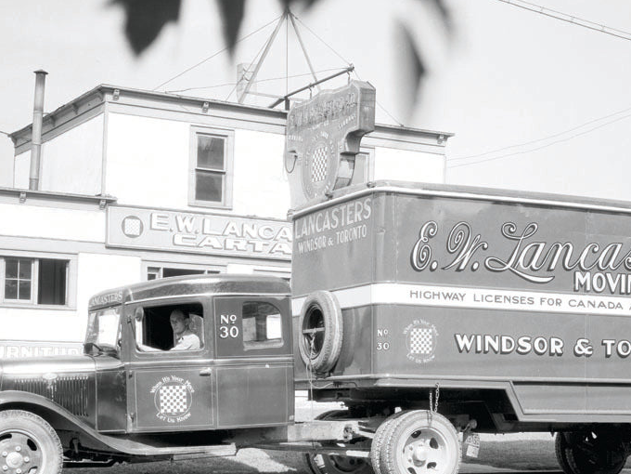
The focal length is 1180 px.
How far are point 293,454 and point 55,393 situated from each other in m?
4.64

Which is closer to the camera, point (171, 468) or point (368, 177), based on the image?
point (171, 468)

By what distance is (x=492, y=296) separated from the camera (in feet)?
40.8

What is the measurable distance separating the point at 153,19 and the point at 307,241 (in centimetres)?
1179

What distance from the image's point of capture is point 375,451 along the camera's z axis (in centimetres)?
1166

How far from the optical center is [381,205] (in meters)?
12.0

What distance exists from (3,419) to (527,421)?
5.46 meters

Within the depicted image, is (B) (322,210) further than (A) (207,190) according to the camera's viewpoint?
No

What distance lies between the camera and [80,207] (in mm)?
24064

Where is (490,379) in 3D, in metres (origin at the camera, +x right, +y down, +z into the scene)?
(1.84, 1.50, 12.33)

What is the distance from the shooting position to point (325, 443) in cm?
1242

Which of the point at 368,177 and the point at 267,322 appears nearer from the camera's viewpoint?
the point at 267,322

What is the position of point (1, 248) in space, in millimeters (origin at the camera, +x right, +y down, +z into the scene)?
(-6076, 227, 23138)

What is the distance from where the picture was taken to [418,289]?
475 inches

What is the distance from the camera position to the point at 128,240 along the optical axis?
24.5 meters

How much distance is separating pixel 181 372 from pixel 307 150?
3.41 m

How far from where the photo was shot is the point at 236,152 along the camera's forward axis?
83.6 feet

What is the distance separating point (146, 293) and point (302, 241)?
2.45m

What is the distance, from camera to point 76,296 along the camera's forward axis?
23.9m

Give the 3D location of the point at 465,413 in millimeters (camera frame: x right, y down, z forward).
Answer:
(1678, 1970, 13137)

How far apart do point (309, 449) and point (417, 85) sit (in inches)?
420
